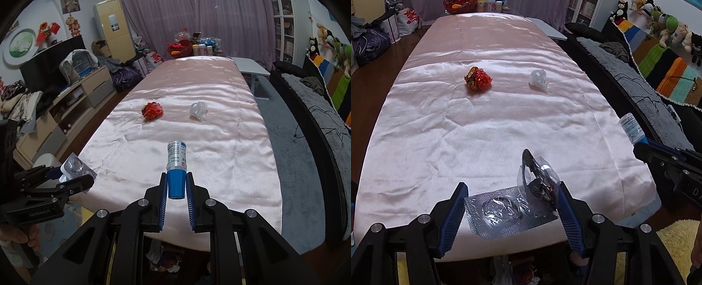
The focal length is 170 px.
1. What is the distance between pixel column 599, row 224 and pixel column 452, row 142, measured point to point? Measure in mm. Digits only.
235
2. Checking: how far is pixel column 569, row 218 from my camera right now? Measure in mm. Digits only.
87
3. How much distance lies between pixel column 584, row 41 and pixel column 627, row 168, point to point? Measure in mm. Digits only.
1483
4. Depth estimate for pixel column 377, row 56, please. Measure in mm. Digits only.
1039
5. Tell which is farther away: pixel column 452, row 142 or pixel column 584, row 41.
pixel column 584, row 41
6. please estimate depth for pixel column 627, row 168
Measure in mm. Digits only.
287
